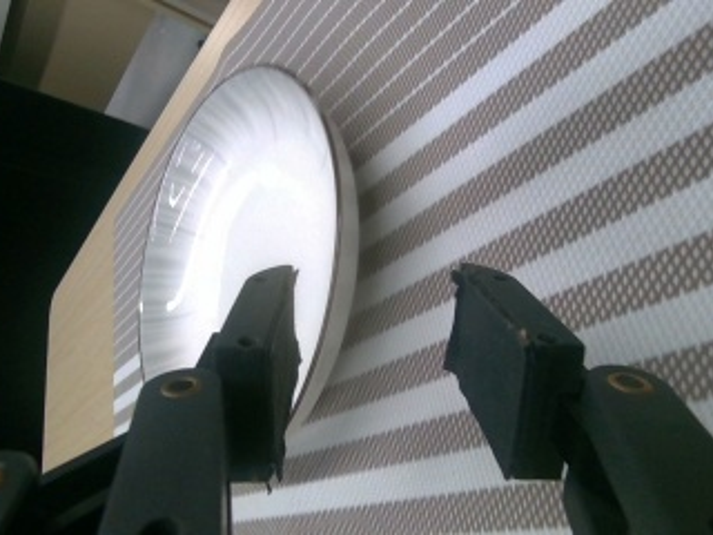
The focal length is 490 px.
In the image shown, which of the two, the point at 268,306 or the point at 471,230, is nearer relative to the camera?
the point at 268,306

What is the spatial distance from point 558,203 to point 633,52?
0.043 m

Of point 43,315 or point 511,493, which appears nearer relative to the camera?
point 511,493

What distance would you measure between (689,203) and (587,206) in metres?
0.023

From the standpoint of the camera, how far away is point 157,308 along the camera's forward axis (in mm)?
278

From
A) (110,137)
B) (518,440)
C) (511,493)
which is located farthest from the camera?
(110,137)

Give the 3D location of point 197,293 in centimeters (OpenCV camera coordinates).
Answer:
(-9.2, 1.5, 27.5)

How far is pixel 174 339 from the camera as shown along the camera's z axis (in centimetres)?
26.9

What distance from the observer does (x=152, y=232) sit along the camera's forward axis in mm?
287

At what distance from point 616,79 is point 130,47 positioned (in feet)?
5.172

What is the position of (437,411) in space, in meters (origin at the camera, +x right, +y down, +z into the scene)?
(0.026, 0.047, 0.160)

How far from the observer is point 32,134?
118.2 cm

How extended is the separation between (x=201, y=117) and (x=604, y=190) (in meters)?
0.205

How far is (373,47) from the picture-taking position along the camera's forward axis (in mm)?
206

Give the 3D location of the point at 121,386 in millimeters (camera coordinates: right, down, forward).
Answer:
(-189, 96, 379)

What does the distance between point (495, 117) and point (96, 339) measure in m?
0.420

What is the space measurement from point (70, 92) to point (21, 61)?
16.1cm

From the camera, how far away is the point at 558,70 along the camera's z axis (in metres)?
0.145

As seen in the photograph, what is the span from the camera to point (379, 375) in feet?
0.592

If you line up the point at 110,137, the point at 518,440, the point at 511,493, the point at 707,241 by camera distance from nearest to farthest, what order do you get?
the point at 518,440 → the point at 707,241 → the point at 511,493 → the point at 110,137

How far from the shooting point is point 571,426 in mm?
71

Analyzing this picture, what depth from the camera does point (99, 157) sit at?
126.4cm

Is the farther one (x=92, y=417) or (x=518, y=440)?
(x=92, y=417)
